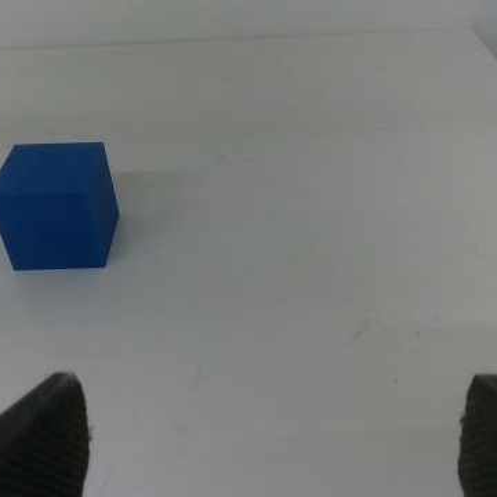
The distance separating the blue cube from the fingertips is nine inches.
